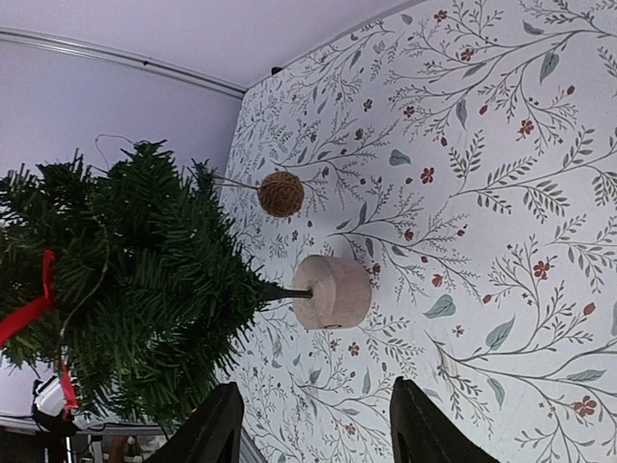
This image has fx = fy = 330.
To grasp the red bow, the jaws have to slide left.
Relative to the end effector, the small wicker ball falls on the left.
